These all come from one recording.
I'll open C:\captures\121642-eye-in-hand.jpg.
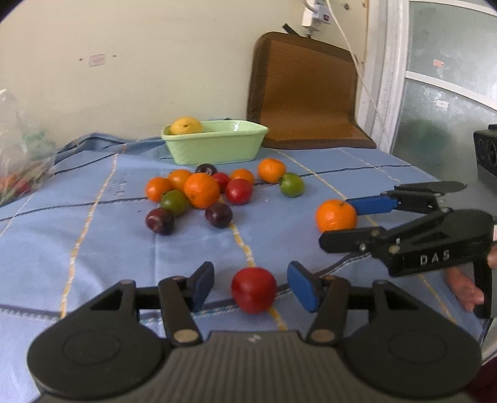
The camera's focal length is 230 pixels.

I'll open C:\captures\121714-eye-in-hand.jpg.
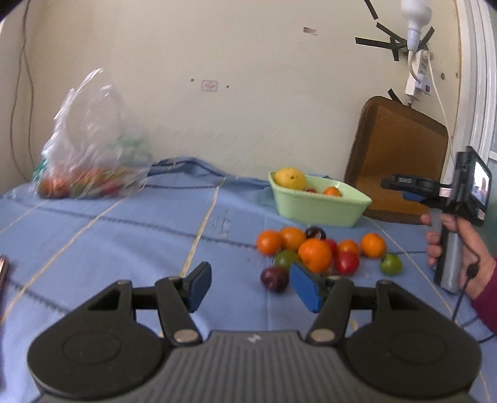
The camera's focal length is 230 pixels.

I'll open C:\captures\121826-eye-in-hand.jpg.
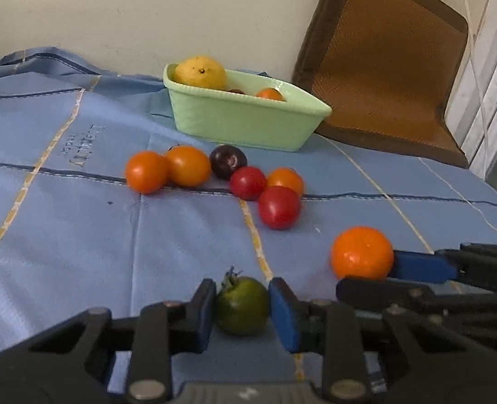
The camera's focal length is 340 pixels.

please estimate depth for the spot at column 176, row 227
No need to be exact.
Roughly 20 centimeters.
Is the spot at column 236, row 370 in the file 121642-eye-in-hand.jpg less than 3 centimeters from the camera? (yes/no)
No
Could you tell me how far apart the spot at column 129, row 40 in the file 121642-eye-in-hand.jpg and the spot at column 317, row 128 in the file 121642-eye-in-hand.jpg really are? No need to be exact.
51 centimeters or so.
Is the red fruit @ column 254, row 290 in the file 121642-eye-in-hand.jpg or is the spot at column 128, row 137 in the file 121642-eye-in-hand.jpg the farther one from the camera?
I'd go with the spot at column 128, row 137 in the file 121642-eye-in-hand.jpg.
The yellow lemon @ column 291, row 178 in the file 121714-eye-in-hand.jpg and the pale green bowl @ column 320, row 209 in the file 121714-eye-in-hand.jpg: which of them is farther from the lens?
The yellow lemon is further away.
